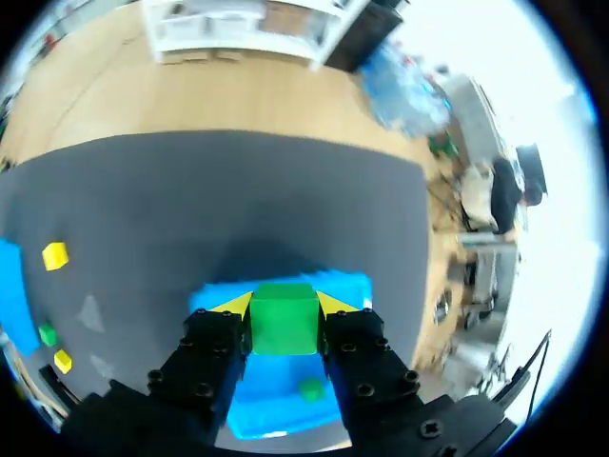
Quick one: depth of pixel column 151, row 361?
0.175 m
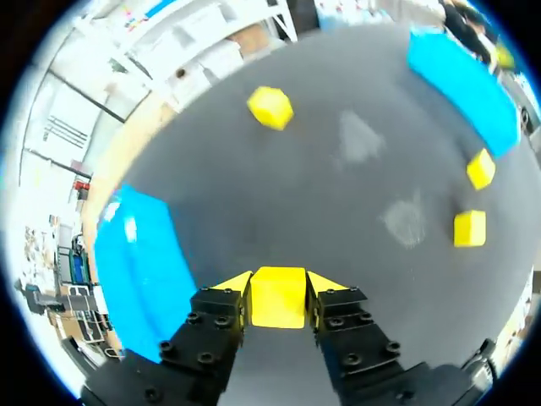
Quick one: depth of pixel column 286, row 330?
0.149 m
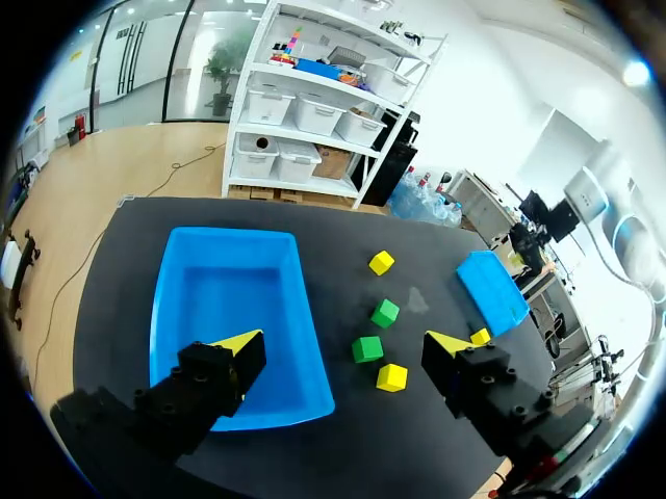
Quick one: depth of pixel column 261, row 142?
1.218 m
